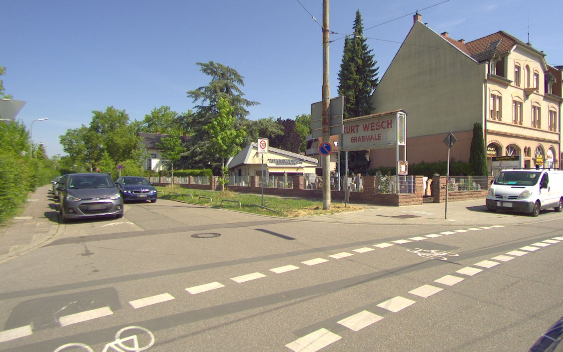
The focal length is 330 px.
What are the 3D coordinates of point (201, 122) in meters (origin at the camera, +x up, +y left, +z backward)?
(3.16, 4.90, -20.13)

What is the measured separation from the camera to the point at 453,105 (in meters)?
27.6

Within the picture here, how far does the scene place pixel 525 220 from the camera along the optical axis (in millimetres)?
11270

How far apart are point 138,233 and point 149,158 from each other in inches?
2484

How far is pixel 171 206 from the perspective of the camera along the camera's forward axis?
50.1 feet

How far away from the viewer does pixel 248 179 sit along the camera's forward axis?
2579 cm

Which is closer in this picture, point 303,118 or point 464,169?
point 303,118

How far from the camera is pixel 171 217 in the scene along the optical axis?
11.2 meters

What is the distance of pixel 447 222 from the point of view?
33.9ft

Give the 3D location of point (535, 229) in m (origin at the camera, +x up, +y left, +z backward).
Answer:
(-1.49, -7.32, -9.20)

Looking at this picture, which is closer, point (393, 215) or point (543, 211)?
point (393, 215)

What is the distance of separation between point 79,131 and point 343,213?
277ft

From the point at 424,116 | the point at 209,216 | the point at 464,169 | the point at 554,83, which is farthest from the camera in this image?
the point at 554,83

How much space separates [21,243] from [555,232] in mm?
13242

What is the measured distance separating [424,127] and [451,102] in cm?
386

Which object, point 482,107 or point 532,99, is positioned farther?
point 532,99

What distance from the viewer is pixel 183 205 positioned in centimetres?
1608

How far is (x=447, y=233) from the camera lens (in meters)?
8.38

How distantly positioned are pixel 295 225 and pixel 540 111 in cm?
3457

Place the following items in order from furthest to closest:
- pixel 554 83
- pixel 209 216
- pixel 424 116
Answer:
pixel 554 83
pixel 424 116
pixel 209 216

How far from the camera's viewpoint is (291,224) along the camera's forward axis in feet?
31.9

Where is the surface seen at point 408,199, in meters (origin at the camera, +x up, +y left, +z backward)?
(-1.09, -6.06, -15.44)

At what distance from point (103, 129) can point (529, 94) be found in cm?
8398
